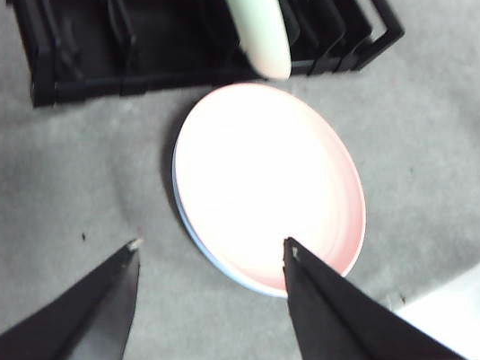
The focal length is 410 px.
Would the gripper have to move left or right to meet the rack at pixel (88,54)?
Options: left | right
left

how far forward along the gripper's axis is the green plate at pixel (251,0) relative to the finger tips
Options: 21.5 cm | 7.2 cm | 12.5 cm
21.5 cm

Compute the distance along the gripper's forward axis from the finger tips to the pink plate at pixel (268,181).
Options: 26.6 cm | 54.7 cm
26.6 cm

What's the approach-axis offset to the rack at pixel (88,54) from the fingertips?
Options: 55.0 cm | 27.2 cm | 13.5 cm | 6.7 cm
27.2 cm

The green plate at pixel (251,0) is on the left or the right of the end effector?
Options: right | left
right

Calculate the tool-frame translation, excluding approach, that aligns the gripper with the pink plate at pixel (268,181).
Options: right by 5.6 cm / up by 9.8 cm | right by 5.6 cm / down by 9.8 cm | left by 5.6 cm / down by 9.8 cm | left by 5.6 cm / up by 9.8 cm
right by 5.6 cm / down by 9.8 cm

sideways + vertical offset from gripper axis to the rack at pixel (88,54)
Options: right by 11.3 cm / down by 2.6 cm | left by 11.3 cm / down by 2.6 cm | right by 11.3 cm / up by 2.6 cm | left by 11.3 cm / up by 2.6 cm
left by 11.3 cm / up by 2.6 cm

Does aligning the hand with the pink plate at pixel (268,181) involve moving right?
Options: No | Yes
Yes

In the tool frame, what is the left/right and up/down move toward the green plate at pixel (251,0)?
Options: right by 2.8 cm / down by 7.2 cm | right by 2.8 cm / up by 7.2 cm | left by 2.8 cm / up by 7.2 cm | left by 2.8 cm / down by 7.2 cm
right by 2.8 cm / up by 7.2 cm

